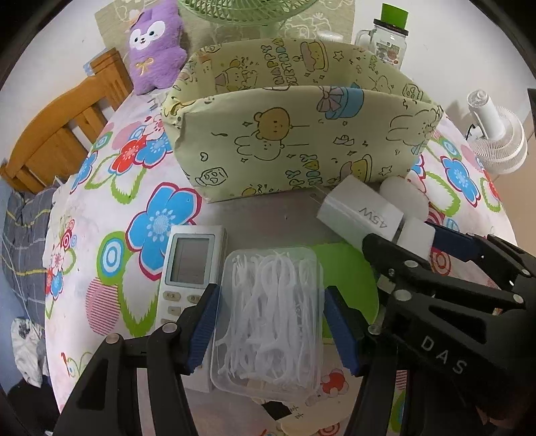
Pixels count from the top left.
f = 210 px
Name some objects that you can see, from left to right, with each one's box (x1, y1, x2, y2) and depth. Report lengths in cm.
- white remote control: [156, 225, 226, 392], 14.0 cm
- green round object: [311, 242, 379, 338], 14.3 cm

